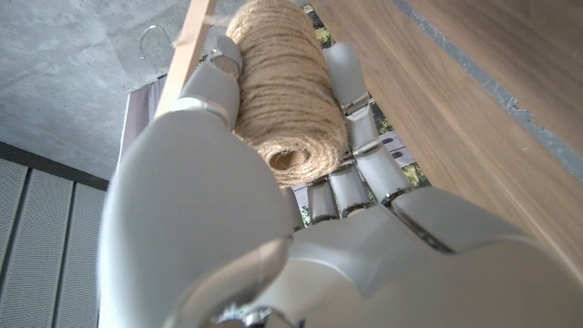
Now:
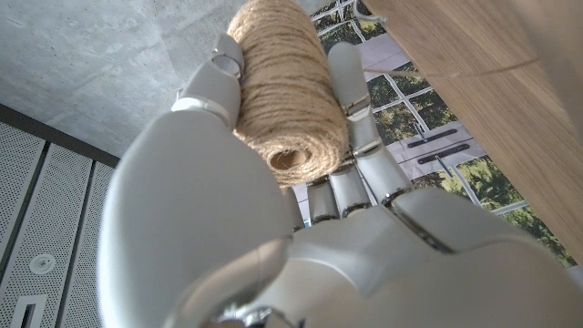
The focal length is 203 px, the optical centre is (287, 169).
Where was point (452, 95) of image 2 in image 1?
[388, 107]
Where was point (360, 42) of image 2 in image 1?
hidden
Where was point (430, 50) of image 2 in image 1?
[369, 66]
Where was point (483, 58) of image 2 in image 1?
[406, 78]
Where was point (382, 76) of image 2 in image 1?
hidden
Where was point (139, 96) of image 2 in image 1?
[84, 97]
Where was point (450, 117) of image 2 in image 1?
[387, 127]
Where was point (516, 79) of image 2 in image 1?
[428, 98]
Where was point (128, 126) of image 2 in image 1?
[73, 129]
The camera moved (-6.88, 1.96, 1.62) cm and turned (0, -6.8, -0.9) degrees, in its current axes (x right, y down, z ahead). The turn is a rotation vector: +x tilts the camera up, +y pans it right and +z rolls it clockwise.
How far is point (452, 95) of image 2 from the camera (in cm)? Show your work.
In image 1: (388, 107)
Lens distortion: small, but non-square pixels can throw off triangulation
Depth by eye ~ 52.2 cm
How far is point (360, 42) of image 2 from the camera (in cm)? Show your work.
In image 1: hidden, so can't triangulate
Depth by eye ~ 72.9 cm
